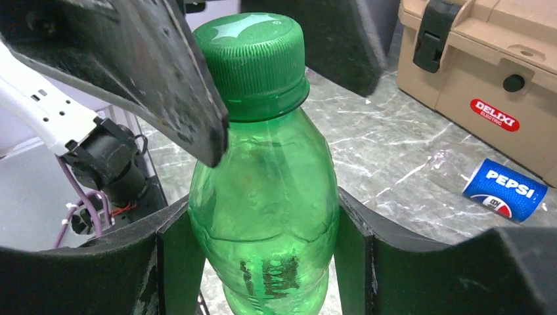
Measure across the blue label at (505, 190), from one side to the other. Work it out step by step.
True size: about 6.0 cm
Edge pixels: (495, 211), (515, 171)
Size in the image = sqrt((515 - 495)^2 + (211 - 171)^2) = 45 px
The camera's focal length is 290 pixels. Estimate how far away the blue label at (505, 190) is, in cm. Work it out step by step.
Depth = focal length * true size / size in the image = 290 * 6.0 / 45 = 38.7 cm
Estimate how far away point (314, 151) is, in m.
0.096
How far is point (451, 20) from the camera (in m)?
0.404
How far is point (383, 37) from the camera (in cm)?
60.7
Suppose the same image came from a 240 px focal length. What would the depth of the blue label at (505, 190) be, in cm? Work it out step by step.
Depth = focal length * true size / size in the image = 240 * 6.0 / 45 = 32.0 cm
